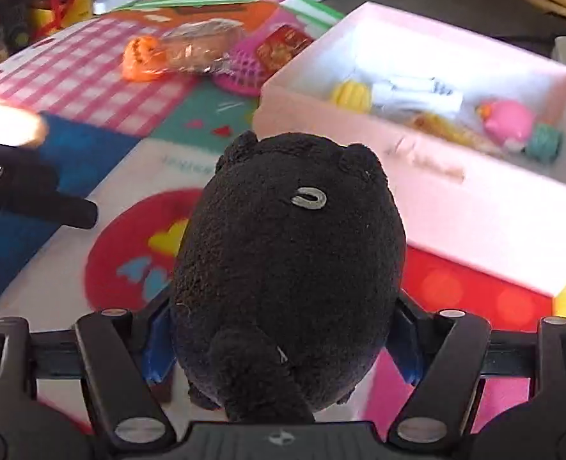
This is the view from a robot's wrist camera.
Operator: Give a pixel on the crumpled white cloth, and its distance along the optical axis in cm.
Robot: I can't tell, because I don't see any crumpled white cloth.
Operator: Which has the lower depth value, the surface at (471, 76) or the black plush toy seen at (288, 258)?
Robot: Should be the black plush toy seen at (288, 258).
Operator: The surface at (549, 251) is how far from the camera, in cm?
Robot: Approximately 22.8 cm.
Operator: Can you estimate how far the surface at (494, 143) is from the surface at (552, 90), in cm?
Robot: approx 8.1 cm
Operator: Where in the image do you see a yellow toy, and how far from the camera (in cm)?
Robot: (352, 95), 31.9 cm
